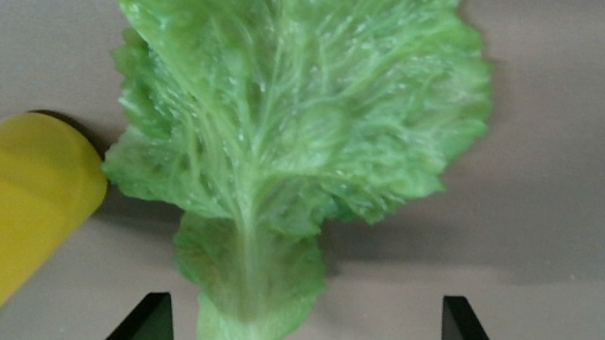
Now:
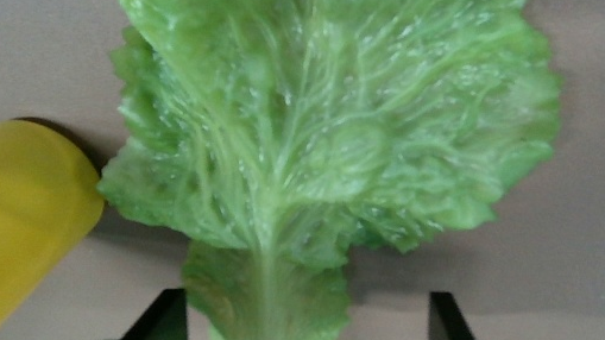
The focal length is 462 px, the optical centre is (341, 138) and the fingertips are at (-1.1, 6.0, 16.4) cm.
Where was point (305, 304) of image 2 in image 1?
[284, 270]
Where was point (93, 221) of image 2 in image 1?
[98, 200]
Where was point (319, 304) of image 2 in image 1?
[297, 271]
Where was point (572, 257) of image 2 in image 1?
[519, 226]
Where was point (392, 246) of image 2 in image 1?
[361, 219]
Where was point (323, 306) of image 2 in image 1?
[301, 272]
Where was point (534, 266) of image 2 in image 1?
[487, 235]
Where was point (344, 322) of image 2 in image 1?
[320, 289]
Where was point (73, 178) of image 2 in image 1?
[79, 162]
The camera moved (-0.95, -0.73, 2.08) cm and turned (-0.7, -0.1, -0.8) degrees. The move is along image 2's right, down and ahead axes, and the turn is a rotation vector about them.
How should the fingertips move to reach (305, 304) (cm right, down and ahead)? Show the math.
Match in image 1: (284, 270)
Lens distortion: small
Without the rotation = (284, 270) rotated by (0.7, 0.1, 0.8) degrees = (283, 263)
Disparity in y = 263 - 304 = -41 px
Pixels from centre = 263 - 138 = 125 px
Depth = (focal length * move down - pixels from centre * move ahead) / disparity = (462 * (-0.73) - 125 * 2.08) / (-41) = (-337.26 - 260) / (-41) = -597.26 / (-41) = 14.6 cm
Right of the camera = (x - centre x) * depth / focal length = (305 - 341) * 14.6 / 462 = -1.1 cm
Down from the camera = (y - centre y) * depth / focal length = (304 - 138) * 14.6 / 462 = 5.2 cm
Offset = (right, down, depth) - fingertips = (-1.1, 5.2, 14.6) - (-1.1, 6.0, 16.4) = (0.0, -0.8, -1.8) cm
Between the fingers? yes
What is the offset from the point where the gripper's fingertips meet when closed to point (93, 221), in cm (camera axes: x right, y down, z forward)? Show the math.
Match in image 1: (98, 200)
Lens distortion: small
Without the rotation = (98, 200) rotated by (0.7, 0.1, 0.8) degrees = (99, 191)
Disparity in y = 191 - 221 = -30 px
Pixels from centre = 191 - 138 = 53 px
Depth = (focal length * move down - pixels from centre * move ahead) / disparity = (462 * (-0.73) - 53 * 2.08) / (-30) = (-337.26 - 110.24) / (-30) = -447.5 / (-30) = 14.9 cm
Right of the camera = (x - centre x) * depth / focal length = (93 - 341) * 14.9 / 462 = -8.0 cm
Down from the camera = (y - centre y) * depth / focal length = (221 - 138) * 14.9 / 462 = 2.7 cm
Offset = (right, down, depth) - fingertips = (-8.0, 2.7, 14.9) - (-1.1, 6.0, 16.4) = (-6.9, -3.3, -1.5) cm
Between the fingers? no
